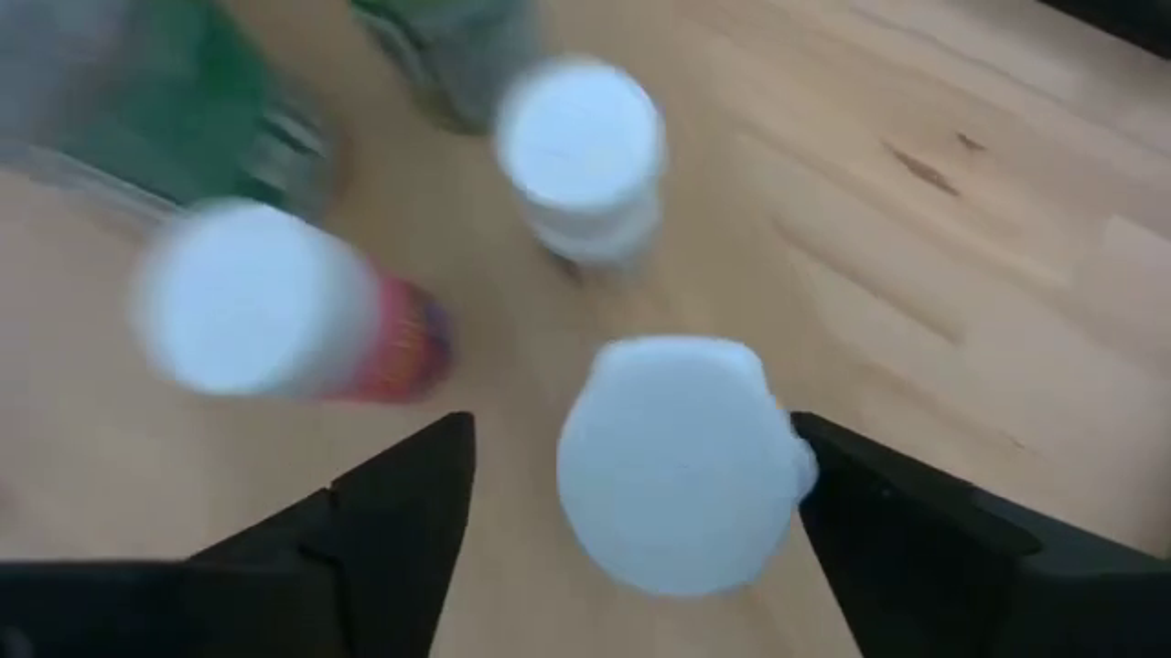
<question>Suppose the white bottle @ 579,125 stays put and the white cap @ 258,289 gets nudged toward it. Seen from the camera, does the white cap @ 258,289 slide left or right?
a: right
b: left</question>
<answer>a: right</answer>
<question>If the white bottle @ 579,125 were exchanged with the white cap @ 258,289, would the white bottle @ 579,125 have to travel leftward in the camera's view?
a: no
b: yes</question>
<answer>b: yes</answer>
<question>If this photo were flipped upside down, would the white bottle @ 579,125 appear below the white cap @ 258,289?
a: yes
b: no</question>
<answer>a: yes</answer>
